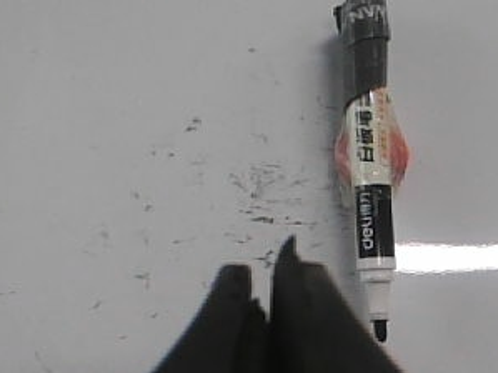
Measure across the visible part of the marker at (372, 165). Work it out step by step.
Actual size ≈ 2.7 cm
Opposite edges: (339, 166), (405, 165)
Size in the image = √((405 - 339)² + (166 - 165)²) = 66 px
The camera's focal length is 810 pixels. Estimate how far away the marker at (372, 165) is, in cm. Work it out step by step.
Distance = focal length × actual size / size in the image = 810 × 2.7 / 66 = 33.1 cm
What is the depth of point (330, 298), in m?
0.109
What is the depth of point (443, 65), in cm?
34.8
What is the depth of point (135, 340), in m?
0.328
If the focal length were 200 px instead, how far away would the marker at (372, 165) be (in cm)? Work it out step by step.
Distance = focal length × actual size / size in the image = 200 × 2.7 / 66 = 8.2 cm
